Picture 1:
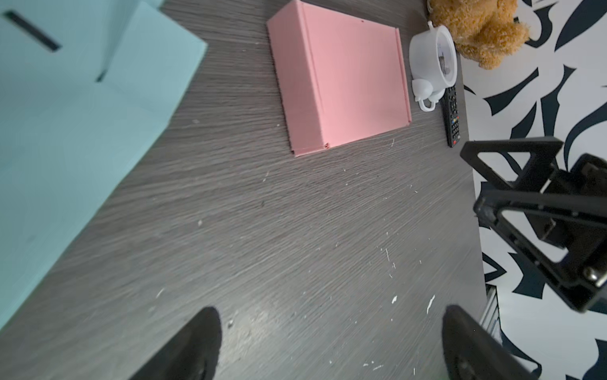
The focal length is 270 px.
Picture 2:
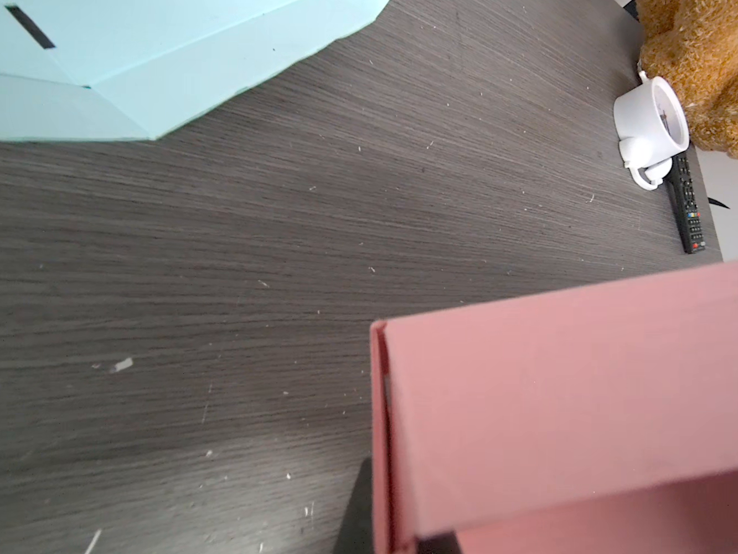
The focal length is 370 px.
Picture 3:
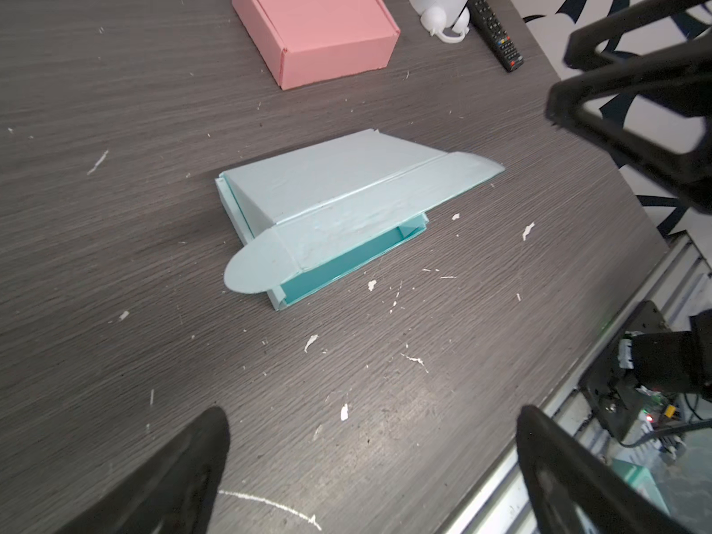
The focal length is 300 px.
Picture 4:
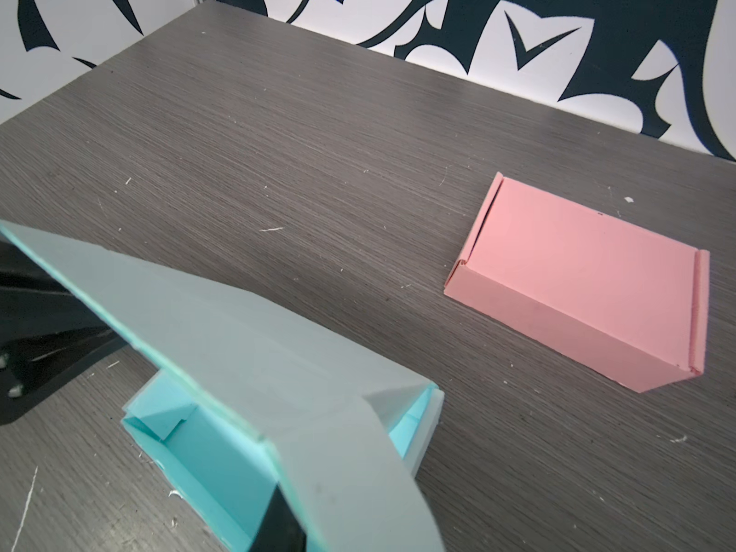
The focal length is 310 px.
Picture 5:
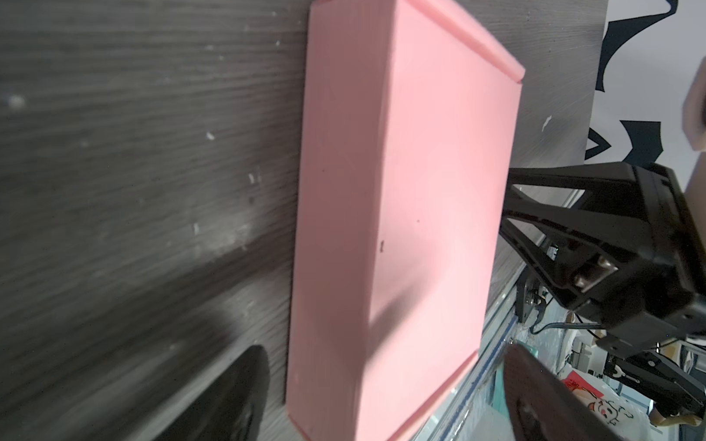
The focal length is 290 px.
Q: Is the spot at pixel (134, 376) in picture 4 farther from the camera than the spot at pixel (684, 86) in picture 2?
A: No.
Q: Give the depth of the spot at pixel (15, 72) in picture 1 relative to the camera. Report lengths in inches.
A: 5.1 in.
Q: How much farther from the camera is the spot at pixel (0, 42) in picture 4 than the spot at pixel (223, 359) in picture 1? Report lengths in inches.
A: 7.2 in.
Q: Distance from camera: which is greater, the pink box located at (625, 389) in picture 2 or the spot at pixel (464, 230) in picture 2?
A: The spot at pixel (464, 230) in picture 2.
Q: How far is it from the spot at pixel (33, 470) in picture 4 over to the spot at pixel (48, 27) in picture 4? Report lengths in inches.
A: 23.8 in.
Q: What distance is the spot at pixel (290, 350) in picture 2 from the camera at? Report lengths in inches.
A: 7.1 in.
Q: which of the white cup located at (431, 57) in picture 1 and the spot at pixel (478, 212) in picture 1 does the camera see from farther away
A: The white cup located at (431, 57) in picture 1.
